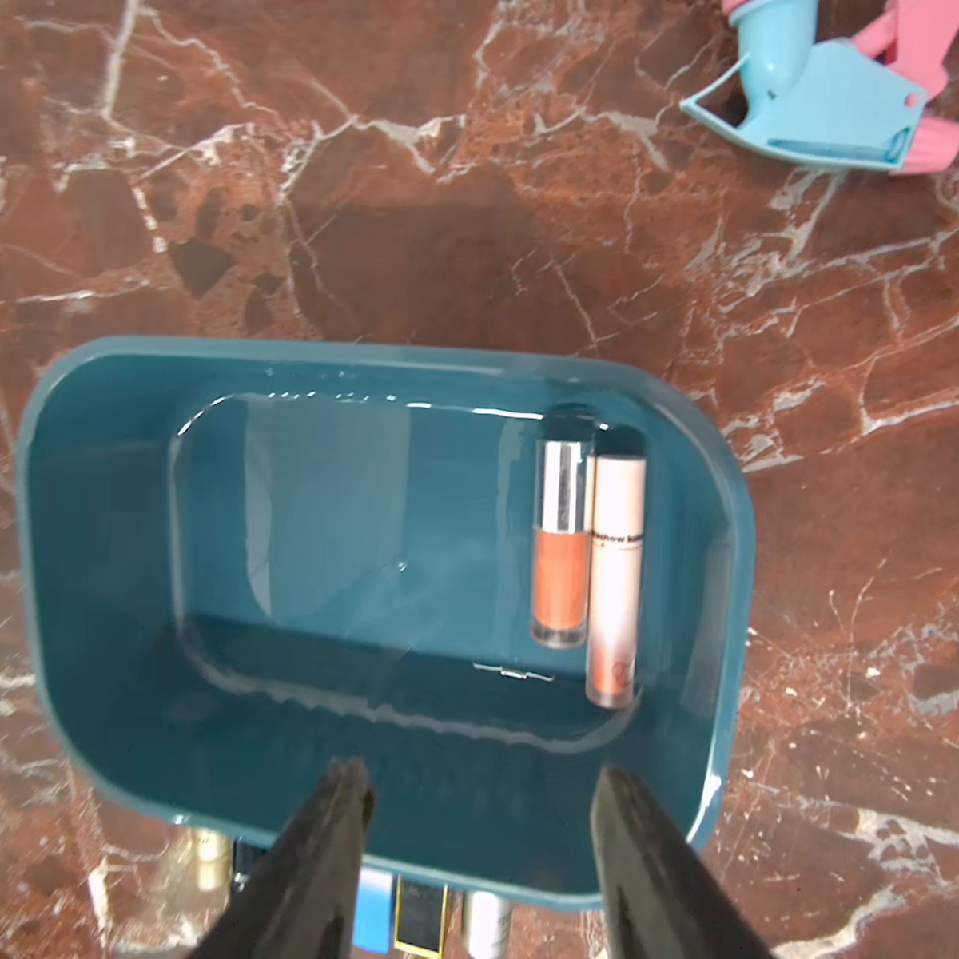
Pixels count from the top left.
Q: What is the distance that the fingertips are from the storage box at pixel (x=308, y=539), in centimeters?
A: roughly 17.0 cm
